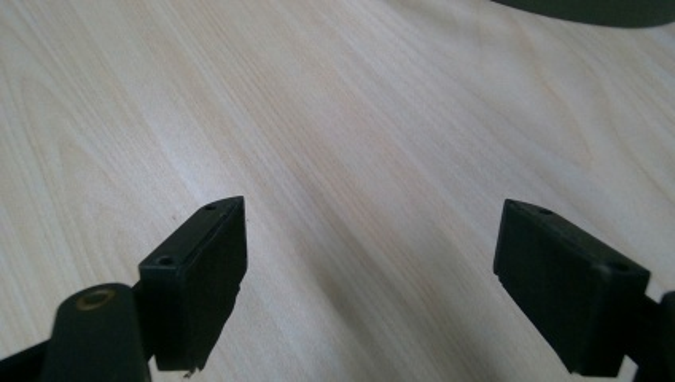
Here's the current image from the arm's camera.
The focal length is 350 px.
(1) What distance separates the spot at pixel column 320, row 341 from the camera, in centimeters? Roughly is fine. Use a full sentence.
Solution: In this image, the depth of the spot at pixel column 320, row 341 is roughly 13 centimeters.
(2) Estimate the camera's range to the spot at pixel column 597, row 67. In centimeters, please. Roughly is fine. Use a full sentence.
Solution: In camera coordinates, the spot at pixel column 597, row 67 has a depth of 14 centimeters.
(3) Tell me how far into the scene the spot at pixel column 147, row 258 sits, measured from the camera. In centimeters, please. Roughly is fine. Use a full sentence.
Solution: Looking through the camera, the spot at pixel column 147, row 258 is about 6 centimeters away.
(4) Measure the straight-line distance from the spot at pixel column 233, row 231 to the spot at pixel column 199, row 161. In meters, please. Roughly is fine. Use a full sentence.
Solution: The real-world distance between the spot at pixel column 233, row 231 and the spot at pixel column 199, row 161 is approximately 0.08 meters.
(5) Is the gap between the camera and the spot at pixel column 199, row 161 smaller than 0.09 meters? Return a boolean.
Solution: false
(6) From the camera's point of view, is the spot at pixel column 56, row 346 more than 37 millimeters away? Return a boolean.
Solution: true
